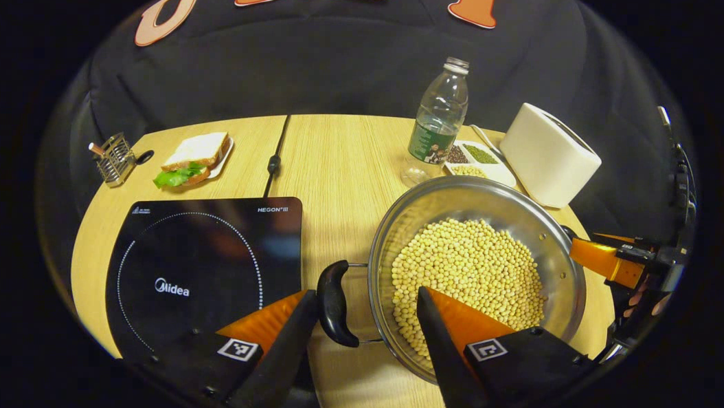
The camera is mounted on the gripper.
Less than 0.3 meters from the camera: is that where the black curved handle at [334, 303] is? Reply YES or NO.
YES
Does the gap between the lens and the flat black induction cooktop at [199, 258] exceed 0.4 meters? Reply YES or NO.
NO
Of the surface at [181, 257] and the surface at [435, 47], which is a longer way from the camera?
surface at [435, 47]
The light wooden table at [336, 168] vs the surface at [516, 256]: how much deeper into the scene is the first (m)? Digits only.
0.115
